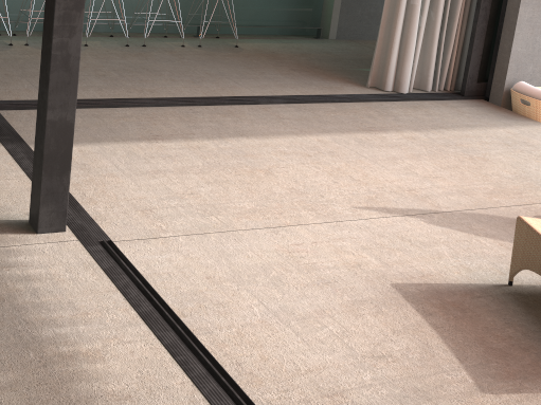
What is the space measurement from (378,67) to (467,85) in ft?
2.26

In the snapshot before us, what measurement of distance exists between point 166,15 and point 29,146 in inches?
130

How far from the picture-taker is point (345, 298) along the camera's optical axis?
3681mm

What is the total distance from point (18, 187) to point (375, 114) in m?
2.90

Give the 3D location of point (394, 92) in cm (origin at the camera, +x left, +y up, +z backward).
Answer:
(-91, 81, -698)

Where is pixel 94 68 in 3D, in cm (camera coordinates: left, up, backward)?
(124, 94, -650)

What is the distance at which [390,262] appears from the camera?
4.06 meters

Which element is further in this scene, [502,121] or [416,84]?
[416,84]

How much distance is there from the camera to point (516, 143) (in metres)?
6.15

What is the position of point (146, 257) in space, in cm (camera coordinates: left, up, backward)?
(49, -22, -376)

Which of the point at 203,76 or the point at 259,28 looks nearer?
the point at 203,76

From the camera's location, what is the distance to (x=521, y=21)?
687 centimetres

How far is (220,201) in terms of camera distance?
14.6ft

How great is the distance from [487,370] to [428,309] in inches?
16.7

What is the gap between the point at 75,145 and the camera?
4.92 meters

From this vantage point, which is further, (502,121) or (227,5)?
(227,5)

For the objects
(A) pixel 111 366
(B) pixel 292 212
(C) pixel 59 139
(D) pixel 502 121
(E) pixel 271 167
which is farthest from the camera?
(D) pixel 502 121

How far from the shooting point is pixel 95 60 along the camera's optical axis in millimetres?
6713

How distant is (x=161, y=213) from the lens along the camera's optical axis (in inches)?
166

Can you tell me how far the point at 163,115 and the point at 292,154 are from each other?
0.90 metres

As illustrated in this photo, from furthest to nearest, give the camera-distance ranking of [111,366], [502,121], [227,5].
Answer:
1. [227,5]
2. [502,121]
3. [111,366]

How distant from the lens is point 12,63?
6304mm

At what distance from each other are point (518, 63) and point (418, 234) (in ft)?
10.0
